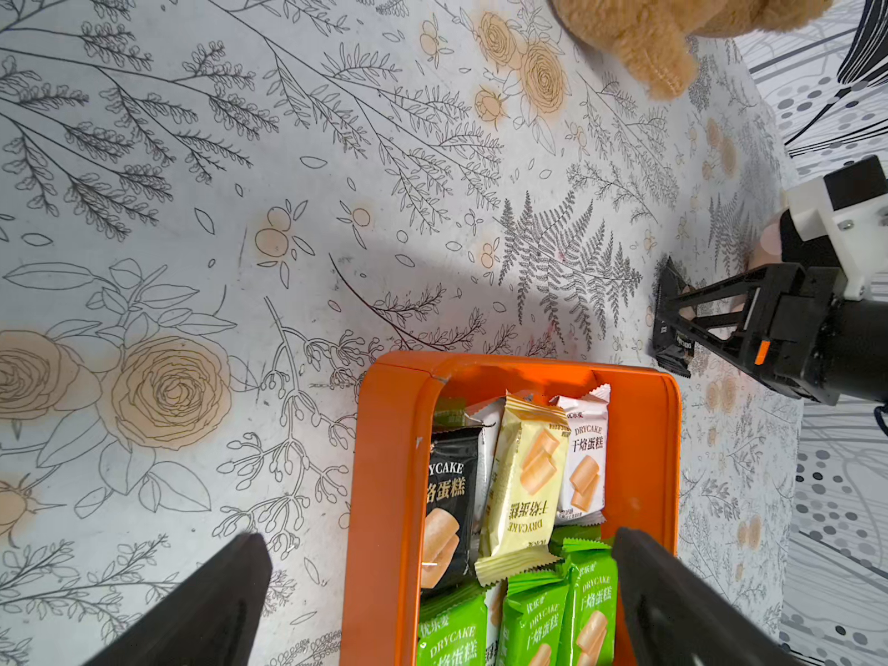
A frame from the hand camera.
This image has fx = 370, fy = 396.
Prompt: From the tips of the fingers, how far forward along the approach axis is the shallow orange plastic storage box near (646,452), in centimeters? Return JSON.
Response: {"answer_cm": 12.2}

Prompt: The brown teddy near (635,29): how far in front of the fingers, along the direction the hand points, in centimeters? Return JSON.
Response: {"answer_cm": 20.4}

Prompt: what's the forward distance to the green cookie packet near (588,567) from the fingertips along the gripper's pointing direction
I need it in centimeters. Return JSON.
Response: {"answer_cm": 7.6}

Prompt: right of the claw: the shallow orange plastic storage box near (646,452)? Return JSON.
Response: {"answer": true}

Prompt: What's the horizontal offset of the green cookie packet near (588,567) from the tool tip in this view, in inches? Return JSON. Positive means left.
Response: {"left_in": -3.6}

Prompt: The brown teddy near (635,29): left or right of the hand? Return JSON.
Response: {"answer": "right"}

